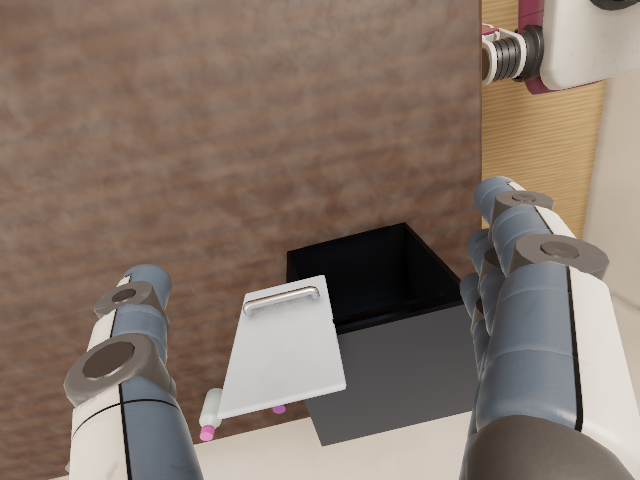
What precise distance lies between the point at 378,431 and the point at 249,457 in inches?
38.15

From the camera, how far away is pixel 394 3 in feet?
1.460

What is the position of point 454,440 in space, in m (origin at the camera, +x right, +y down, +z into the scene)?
(0.466, 0.695, 1.045)

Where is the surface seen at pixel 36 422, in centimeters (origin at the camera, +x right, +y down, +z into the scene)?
(-68.3, 44.0, 72.6)

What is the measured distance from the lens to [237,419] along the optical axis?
2.572ft

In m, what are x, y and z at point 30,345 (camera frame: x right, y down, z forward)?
(-0.609, 0.222, 0.634)

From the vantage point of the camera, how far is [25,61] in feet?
1.426

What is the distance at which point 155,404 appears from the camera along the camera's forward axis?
0.235ft

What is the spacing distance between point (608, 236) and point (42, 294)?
2039 millimetres

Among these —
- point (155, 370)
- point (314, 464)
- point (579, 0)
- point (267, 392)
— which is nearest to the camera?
point (155, 370)

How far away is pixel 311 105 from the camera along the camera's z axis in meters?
0.492

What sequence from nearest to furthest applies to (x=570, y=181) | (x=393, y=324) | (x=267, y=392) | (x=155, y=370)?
(x=155, y=370)
(x=267, y=392)
(x=393, y=324)
(x=570, y=181)

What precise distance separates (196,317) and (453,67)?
671mm

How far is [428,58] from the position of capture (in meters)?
0.479

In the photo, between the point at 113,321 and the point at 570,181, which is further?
the point at 570,181

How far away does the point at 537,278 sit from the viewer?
0.202 ft

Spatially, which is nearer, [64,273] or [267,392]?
[267,392]

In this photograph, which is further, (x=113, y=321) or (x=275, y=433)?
(x=275, y=433)

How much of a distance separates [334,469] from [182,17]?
1.302 meters

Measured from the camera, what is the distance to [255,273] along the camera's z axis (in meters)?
0.611

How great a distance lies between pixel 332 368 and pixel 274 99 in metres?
0.406

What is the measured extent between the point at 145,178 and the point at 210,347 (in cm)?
38.7

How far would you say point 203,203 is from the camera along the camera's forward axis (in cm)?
54.3
